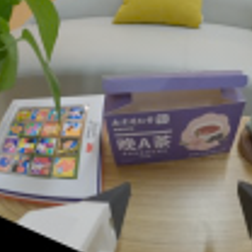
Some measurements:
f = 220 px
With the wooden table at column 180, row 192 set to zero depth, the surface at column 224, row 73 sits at -4.1 centimeters.
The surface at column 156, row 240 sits 20.2 centimeters from the camera.
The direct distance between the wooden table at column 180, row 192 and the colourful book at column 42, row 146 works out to 19.1 centimeters.
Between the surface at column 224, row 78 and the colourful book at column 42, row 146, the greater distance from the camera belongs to the colourful book at column 42, row 146.
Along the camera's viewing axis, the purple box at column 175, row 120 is 22.7 centimeters out.
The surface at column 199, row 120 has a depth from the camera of 22.8 centimeters.
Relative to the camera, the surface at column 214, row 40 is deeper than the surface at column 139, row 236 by 53.3 centimeters.
